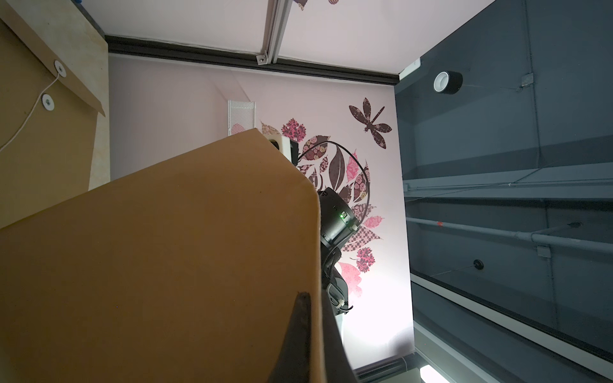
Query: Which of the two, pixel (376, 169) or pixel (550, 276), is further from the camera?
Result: pixel (550, 276)
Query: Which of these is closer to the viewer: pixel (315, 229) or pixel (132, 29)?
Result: pixel (315, 229)
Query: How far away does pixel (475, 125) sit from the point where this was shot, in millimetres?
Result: 2432
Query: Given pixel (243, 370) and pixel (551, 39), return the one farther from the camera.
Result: pixel (551, 39)
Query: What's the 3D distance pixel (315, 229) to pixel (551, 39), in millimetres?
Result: 2938
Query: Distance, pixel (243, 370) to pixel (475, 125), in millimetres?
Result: 3107
